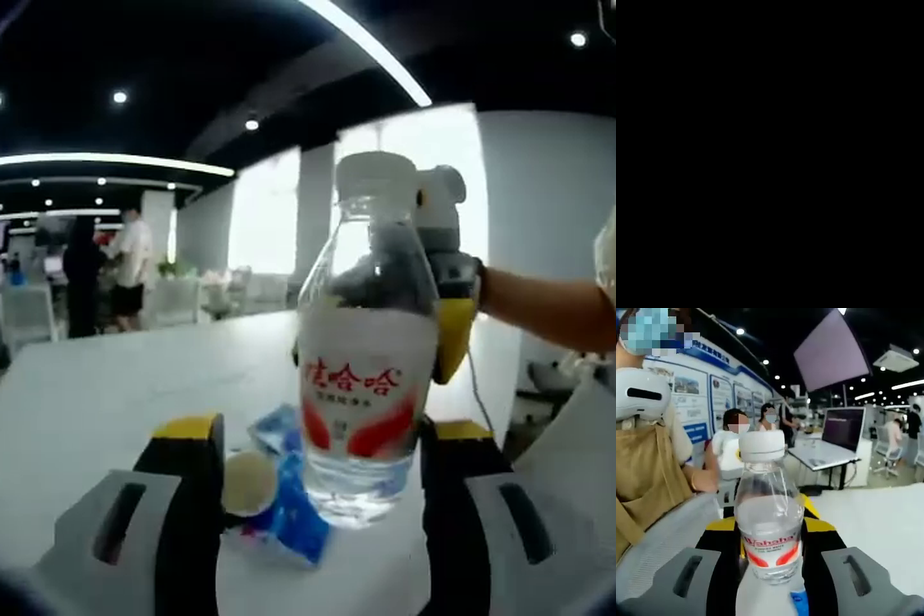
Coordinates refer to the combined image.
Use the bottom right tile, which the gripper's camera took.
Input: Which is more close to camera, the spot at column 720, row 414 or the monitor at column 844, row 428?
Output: The monitor at column 844, row 428.
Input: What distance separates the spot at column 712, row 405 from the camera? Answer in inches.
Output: That's 69.8 inches.
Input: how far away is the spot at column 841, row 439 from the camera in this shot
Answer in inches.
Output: Close to 25.4 inches.
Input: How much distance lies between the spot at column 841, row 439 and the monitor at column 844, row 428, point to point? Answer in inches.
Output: I get 2.4 inches.
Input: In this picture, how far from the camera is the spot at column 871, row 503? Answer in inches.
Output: Roughly 16.5 inches from the viewpoint.
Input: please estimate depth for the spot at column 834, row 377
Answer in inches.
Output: Estimated at 20.4 inches.
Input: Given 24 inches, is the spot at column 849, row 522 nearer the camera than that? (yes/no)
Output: yes
